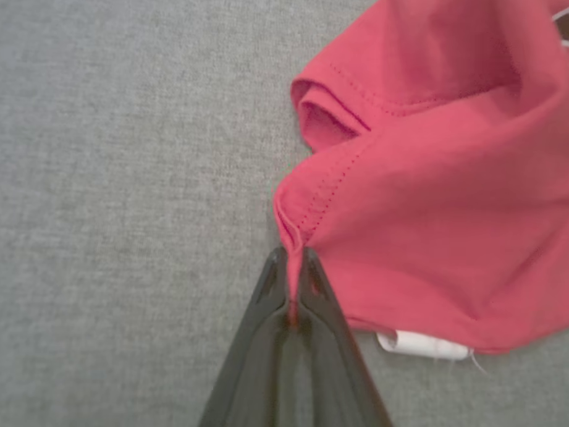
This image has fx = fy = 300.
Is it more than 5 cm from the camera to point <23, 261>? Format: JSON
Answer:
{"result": true}
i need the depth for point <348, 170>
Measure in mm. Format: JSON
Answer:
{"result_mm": 98}
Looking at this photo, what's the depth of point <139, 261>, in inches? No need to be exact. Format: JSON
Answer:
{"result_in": 4}
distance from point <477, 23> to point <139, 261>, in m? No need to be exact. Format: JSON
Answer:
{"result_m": 0.14}
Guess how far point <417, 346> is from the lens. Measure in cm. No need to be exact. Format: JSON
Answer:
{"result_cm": 9}
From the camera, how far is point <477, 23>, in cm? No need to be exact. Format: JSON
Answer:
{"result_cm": 10}
